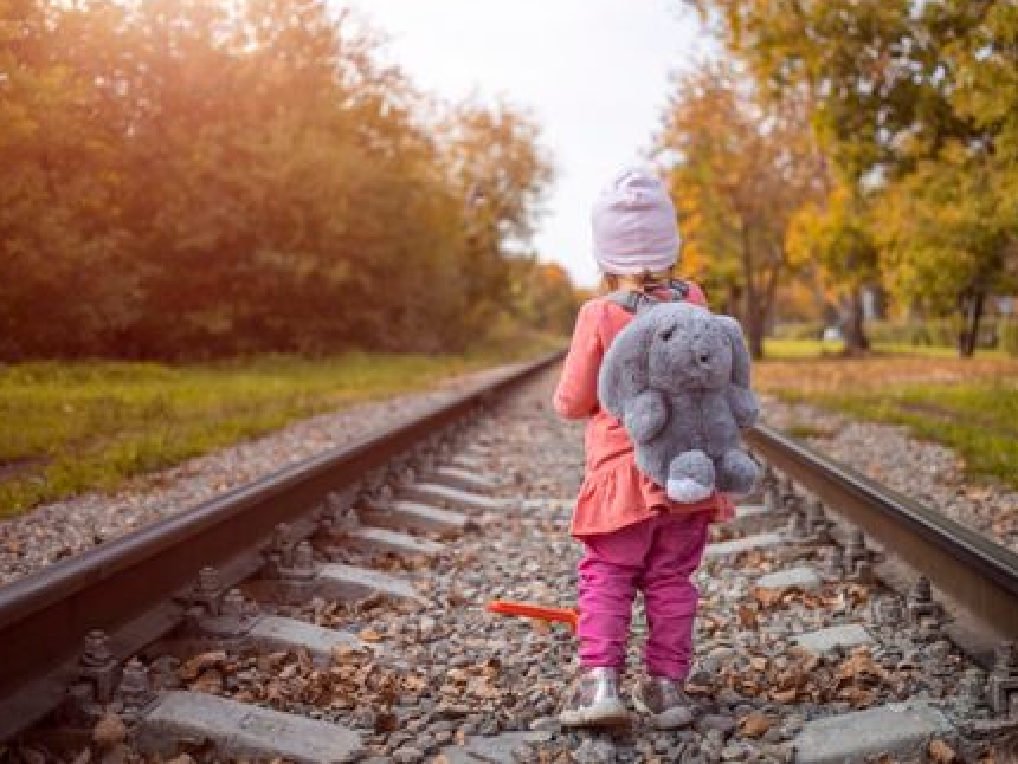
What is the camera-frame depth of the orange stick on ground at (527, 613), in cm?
360.9
